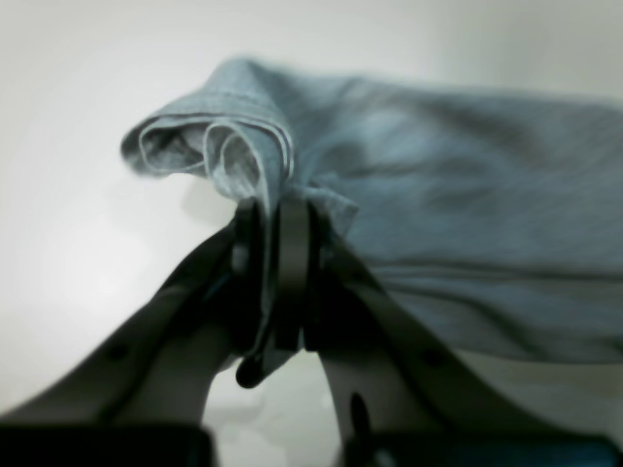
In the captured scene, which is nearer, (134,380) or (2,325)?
(134,380)

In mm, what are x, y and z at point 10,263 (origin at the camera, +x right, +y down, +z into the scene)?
(-189, 19, 206)

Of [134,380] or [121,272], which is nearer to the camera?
[134,380]

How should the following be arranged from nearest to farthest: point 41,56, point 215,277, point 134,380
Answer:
point 134,380
point 215,277
point 41,56

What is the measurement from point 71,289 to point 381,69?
241 mm

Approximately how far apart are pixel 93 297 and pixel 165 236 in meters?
0.06

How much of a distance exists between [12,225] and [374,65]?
9.80 inches

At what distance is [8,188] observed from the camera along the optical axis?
0.671 ft

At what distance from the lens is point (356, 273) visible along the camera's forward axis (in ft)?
0.29

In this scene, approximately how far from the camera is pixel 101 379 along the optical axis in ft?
0.18

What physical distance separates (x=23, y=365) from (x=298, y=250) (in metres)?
0.23

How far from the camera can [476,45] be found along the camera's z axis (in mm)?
235

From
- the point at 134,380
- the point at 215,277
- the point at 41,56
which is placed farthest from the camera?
the point at 41,56

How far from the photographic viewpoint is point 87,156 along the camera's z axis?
0.21 m

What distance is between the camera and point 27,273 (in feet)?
0.68

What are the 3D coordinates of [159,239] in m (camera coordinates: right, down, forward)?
(-0.098, 0.004, 0.220)

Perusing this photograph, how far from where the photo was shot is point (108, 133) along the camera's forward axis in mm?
212

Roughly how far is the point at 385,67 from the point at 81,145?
197 mm

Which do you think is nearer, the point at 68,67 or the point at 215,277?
the point at 215,277

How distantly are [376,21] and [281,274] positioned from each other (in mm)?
204

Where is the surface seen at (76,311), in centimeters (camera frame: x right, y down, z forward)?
(-14.9, 4.9, 21.2)

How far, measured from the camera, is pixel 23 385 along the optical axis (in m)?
0.21

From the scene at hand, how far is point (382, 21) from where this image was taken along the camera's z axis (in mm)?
228
